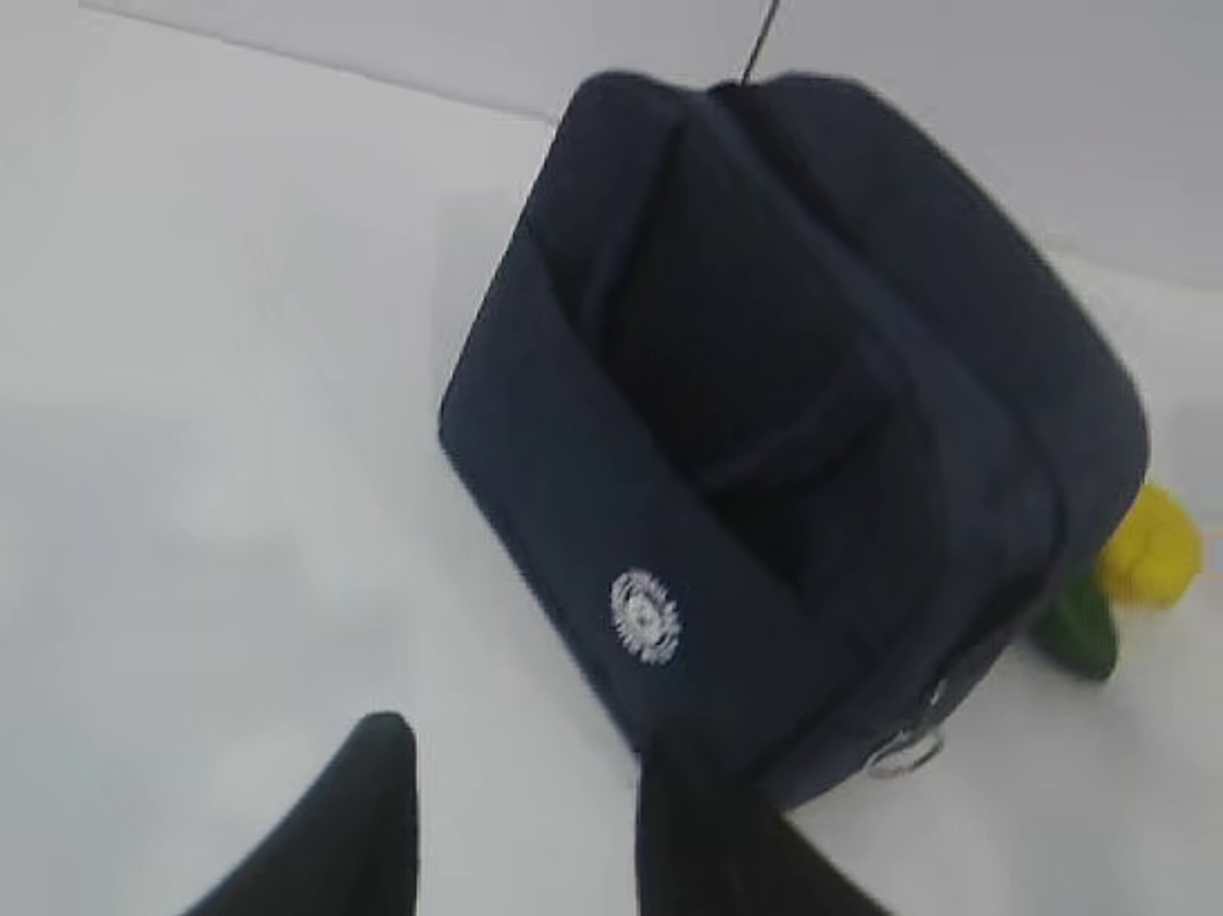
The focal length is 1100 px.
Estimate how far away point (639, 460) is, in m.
0.352
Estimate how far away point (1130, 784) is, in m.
0.433
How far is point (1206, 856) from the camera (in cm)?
42.2
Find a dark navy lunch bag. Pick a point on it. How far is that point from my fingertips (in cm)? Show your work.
Where the fingertips would meet: pixel (533, 826), depth ≈ 12.0 cm
Dark navy lunch bag: pixel (800, 449), depth ≈ 31.0 cm
Ahead = object depth - fingertip depth = 31.0 - 12.0 = 19.0 cm
Right of the fingertips ≈ 7.9 cm
Down from the fingertips ≈ -5.0 cm
Straight-line distance = sqrt(ahead^2 + right^2 + down^2) = sqrt(19.0^2 + 7.9^2 + (-5.0)^2) = 21.2 cm
